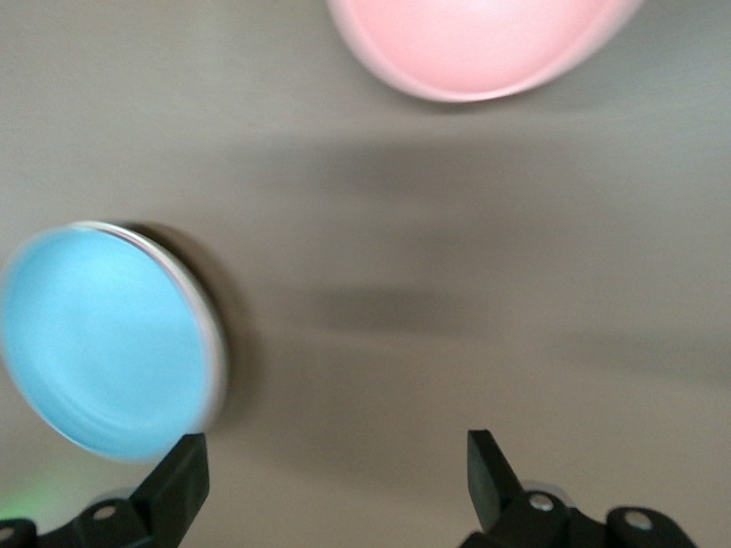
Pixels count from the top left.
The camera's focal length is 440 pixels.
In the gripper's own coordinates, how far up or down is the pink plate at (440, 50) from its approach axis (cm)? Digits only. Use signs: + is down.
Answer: -17.2
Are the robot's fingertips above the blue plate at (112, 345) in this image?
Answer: no
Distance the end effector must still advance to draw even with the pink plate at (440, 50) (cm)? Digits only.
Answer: 9.4
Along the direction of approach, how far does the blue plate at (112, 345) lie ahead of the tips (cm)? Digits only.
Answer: 21.6
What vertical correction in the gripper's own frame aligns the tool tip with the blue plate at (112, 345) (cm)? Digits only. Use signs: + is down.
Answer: 2.5
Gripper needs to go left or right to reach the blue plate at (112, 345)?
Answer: left
